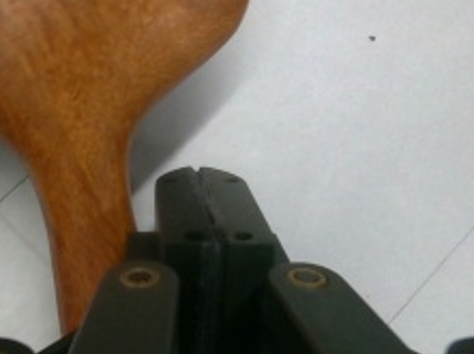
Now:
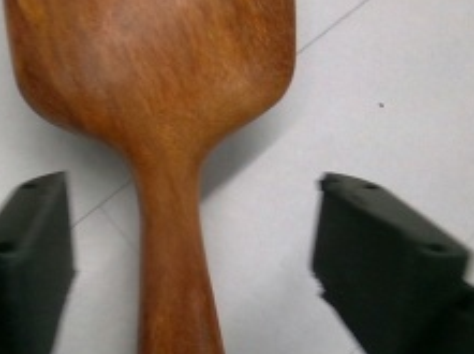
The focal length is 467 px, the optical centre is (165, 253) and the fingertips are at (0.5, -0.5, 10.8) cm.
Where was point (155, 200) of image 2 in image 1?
[62, 207]
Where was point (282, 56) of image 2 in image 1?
out of view
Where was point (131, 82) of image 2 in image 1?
out of view
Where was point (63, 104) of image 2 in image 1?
out of view
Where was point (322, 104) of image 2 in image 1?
[293, 40]
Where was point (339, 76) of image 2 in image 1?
[315, 0]
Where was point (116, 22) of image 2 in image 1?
out of view
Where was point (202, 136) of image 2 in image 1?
[121, 102]
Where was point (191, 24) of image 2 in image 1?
out of view
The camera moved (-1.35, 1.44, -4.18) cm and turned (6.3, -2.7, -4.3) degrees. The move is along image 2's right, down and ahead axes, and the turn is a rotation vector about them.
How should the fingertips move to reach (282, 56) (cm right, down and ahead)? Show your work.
Same point in image 1: out of view, so can't triangulate
Depth ≈ 12.6 cm
Right of the camera = (x − centre x) × depth ÷ focal length = (282 − 165) × 12.6 ÷ 467 = 3.2 cm
Down from the camera = (y − centre y) × depth ÷ focal length = (56 − 253) × 12.6 ÷ 467 = -5.3 cm
Offset = (right, down, depth) − fingertips = (3.2, -5.3, 12.6) − (0.5, -0.5, 10.8) = (2.7, -4.8, 1.8) cm
Is that point where the fingertips would close? no
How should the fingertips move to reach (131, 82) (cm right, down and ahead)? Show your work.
Same point in image 1: out of view, so can't triangulate
Depth ≈ 12.6 cm
Right of the camera = (x − centre x) × depth ÷ focal length = (131 − 165) × 12.6 ÷ 467 = -0.9 cm
Down from the camera = (y − centre y) × depth ÷ focal length = (82 − 253) × 12.6 ÷ 467 = -4.6 cm
Offset = (right, down, depth) − fingertips = (-0.9, -4.6, 12.6) − (0.5, -0.5, 10.8) = (-1.4, -4.1, 1.8) cm
Is that point where the fingertips would close? no
